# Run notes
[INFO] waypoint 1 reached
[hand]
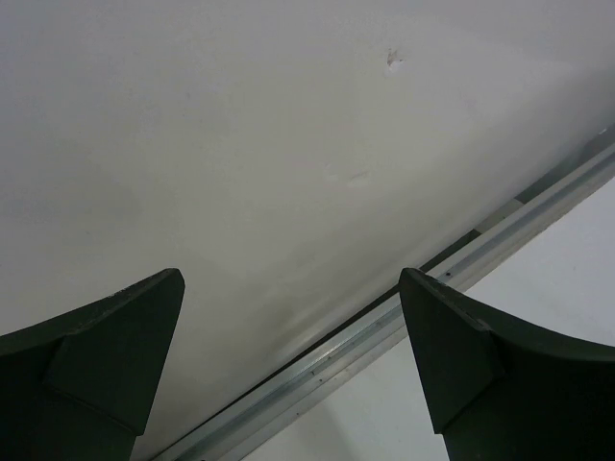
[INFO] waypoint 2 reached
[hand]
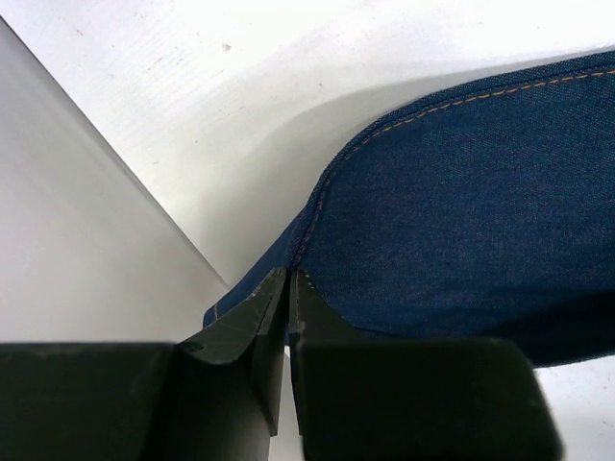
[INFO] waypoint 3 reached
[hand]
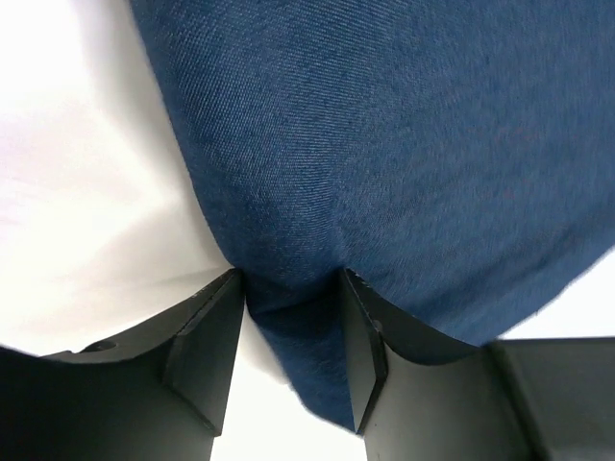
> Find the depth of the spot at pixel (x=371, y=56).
roughly 0.126m
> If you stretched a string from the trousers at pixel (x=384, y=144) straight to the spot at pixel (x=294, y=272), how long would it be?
roughly 0.059m
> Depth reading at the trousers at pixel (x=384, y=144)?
roughly 0.142m
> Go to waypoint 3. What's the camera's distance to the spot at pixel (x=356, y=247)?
roughly 0.153m
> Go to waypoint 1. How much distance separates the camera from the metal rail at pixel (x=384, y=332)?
roughly 0.278m
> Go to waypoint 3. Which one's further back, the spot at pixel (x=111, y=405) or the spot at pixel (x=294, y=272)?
the spot at pixel (x=294, y=272)
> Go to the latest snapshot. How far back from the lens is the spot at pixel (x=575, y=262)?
roughly 0.246m
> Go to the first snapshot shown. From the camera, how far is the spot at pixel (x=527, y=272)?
roughly 0.284m
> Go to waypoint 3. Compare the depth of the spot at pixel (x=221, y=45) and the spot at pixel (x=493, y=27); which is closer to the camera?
the spot at pixel (x=221, y=45)
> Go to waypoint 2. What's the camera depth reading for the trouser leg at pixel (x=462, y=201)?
roughly 0.170m
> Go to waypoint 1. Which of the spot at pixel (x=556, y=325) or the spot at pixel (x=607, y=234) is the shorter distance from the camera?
the spot at pixel (x=556, y=325)
